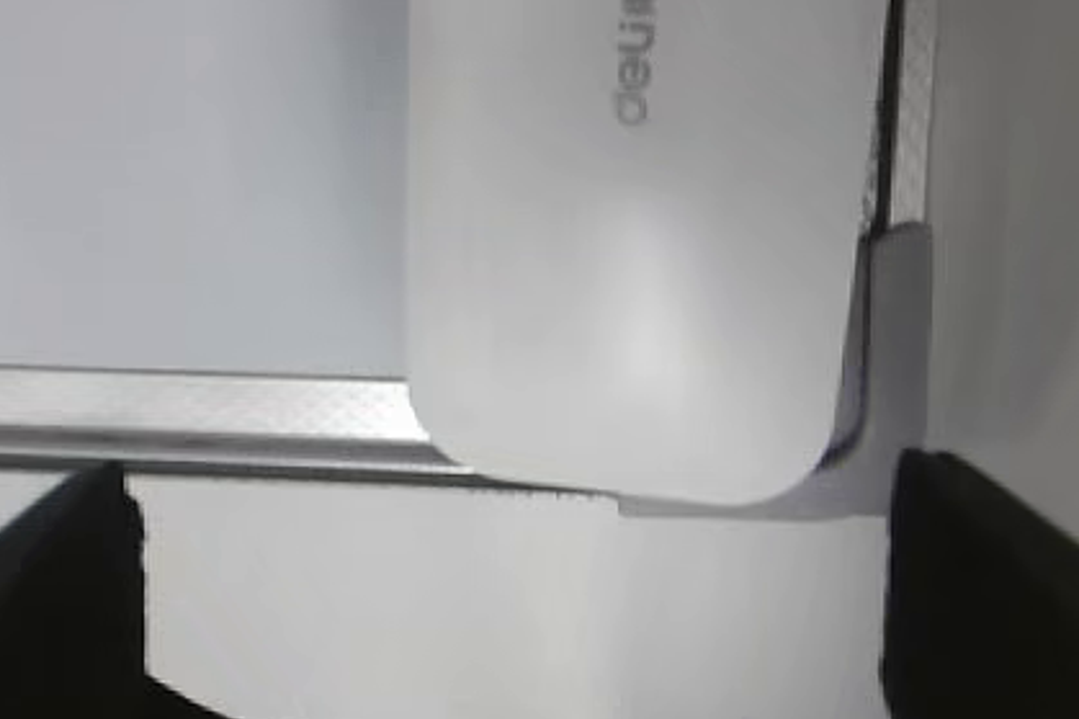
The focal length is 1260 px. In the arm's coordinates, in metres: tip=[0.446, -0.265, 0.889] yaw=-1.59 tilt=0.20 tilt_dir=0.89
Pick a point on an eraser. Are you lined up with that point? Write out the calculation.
Eraser: at (645, 96)
Where the gripper would land: (569, 324)
Offset right in the image ≈ 0.009 m
Offset up in the image ≈ 0.032 m
Image right, in the arm's axes = (cos(yaw), sin(yaw)) = (cos(-1.59), sin(-1.59)) = (-0.019, -1.000)
Image up, in the arm's axes = (-sin(yaw), cos(yaw)) = (1.000, -0.019)
Move = offset right × image right + offset up × image up = 0.009 × (-0.019, -1.000) + 0.032 × (1.000, -0.019) = (0.032, -0.010) m
Target = tip + move = (0.446, -0.265) + (0.032, -0.010) = (0.478, -0.275) m
Distance to move = √(0.032² + (-0.010)²) = 0.034 m
Lined up (within 0.02 m)? 0.034 ≥ 0.02, so no
